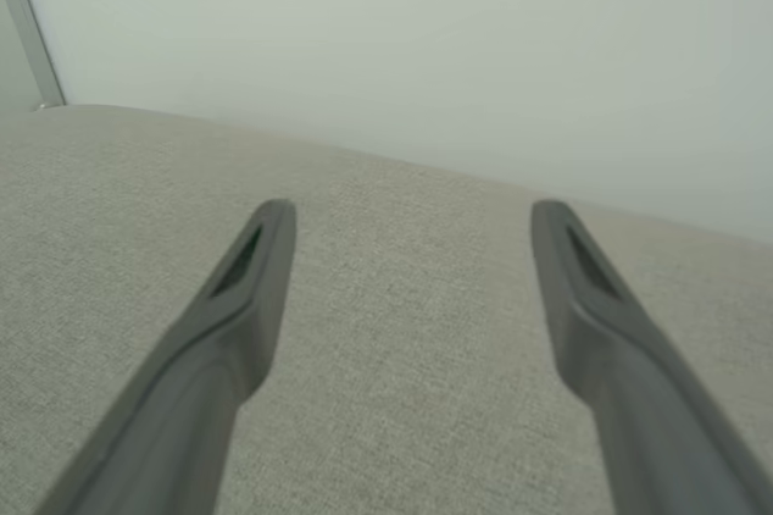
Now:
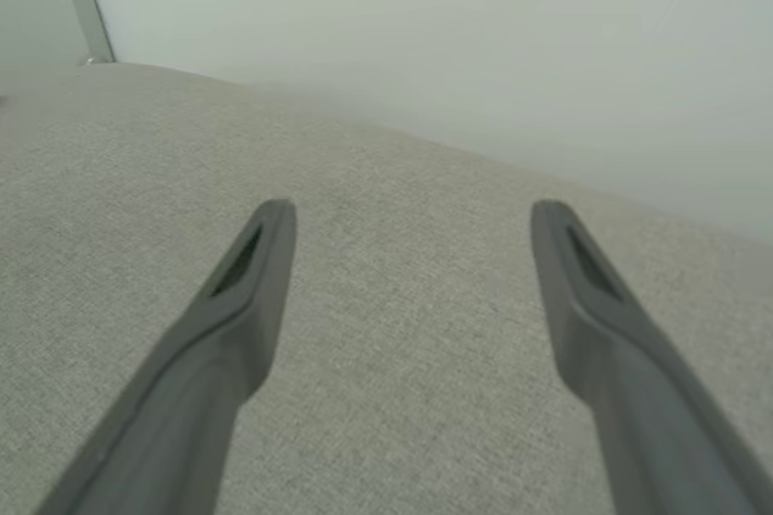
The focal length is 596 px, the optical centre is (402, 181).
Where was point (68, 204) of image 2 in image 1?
[57, 222]
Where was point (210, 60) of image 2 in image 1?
[162, 98]
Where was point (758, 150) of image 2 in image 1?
[646, 144]
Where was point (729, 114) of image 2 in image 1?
[619, 115]
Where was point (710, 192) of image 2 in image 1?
[611, 182]
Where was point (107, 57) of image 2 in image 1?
[59, 102]
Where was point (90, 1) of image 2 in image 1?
[41, 50]
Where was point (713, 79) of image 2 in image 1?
[603, 87]
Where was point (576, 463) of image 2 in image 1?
[490, 369]
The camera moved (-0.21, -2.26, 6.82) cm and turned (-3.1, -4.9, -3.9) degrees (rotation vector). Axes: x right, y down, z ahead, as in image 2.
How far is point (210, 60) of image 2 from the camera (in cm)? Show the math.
Match in image 1: (162, 98)
Lens distortion: small
With the camera's turn undone = (162, 98) rotated by (3.1, 4.9, 3.9) degrees = (224, 54)
Parallax in x = 224 − 210 = 14 px
Pixels from centre = 224 − 402 = -178 px
Depth = (focal length × move right − pixels from centre × move ahead) ÷ parallax = (596 × (-0.21) − (-178) × 6.82) ÷ 14 = (-125.16 − (-1213.96)) ÷ 14 = 1088.8 ÷ 14 = 77.8 cm
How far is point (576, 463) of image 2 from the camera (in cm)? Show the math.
Match in image 1: (490, 369)
Lens distortion: small
With the camera's turn undone = (490, 369) rotated by (3.1, 4.9, 3.9) degrees = (529, 344)
Parallax in y = 344 − 463 = -119 px
Pixels from centre = 344 − 181 = 163 px
Depth = (focal length × move down − pixels from centre × move ahead) ÷ parallax = (596 × (-2.26) − 163 × 6.82) ÷ (-119) = (-1346.96 − 1111.66) ÷ (-119) = -2458.62 ÷ (-119) = 20.7 cm
